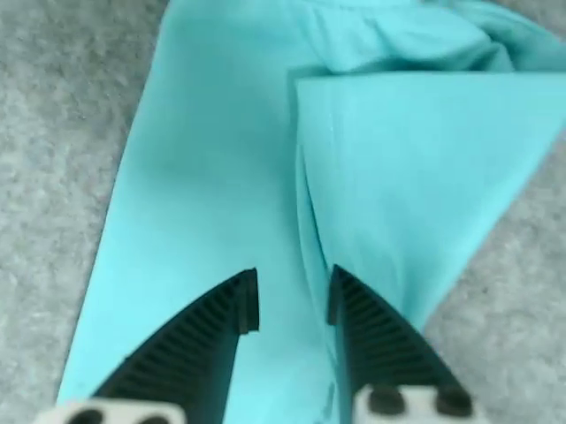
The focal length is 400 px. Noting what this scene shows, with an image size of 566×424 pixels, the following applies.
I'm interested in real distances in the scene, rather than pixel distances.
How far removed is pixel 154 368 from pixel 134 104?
0.337 ft

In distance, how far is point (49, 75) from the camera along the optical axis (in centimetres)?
15.0

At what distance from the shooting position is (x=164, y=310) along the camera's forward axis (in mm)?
182

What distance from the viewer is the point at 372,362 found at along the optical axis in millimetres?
87

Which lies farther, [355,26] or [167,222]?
[167,222]

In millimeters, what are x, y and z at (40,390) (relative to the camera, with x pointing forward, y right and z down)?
(203, -123, 91)

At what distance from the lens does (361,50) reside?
12.8 centimetres

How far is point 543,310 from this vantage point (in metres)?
0.173

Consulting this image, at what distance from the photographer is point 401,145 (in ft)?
0.436

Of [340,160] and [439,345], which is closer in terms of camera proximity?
[340,160]

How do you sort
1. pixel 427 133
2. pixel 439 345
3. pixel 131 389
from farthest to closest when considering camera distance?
pixel 439 345
pixel 427 133
pixel 131 389

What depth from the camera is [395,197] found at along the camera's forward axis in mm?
140

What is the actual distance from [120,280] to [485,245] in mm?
156

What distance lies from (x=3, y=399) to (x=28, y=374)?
27mm

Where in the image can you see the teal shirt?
(222, 132)

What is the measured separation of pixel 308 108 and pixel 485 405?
0.165 m

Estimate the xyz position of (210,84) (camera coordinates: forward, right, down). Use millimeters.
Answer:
(147, -26, -47)

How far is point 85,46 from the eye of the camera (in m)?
0.146
